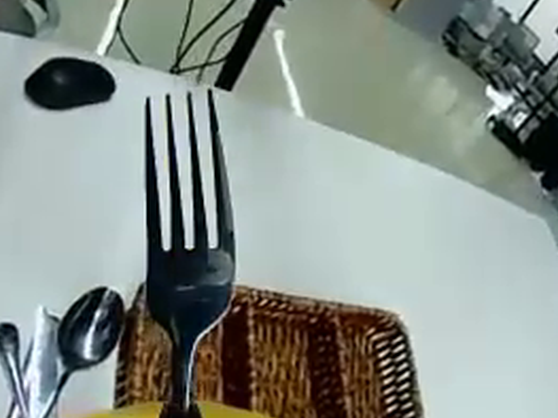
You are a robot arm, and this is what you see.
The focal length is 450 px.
Input: is the camera less than 100 inches away from the surface at (450, 81)
A. No
B. Yes
Output: A. No
Input: Which is at less depth: the surface at (425, 349) or the surface at (73, 238)?
A. the surface at (73, 238)
B. the surface at (425, 349)
Output: A. the surface at (73, 238)
Input: Farther one, the surface at (79, 276) or the surface at (440, 37)?
A. the surface at (440, 37)
B. the surface at (79, 276)
Output: A. the surface at (440, 37)
Input: Give the 3D distance separating the surface at (73, 238) and the surface at (450, 81).
A. 110.8 inches
B. 180.6 inches
Output: B. 180.6 inches
Input: For the surface at (124, 368) and the surface at (153, 11), whose distance to the camera is larger?
A. the surface at (124, 368)
B. the surface at (153, 11)
Output: B. the surface at (153, 11)
Input: How far do you reckon the surface at (79, 276) is from the surface at (153, 11)?
A. 230.5 inches
B. 145.6 inches
C. 91.9 inches
Output: C. 91.9 inches
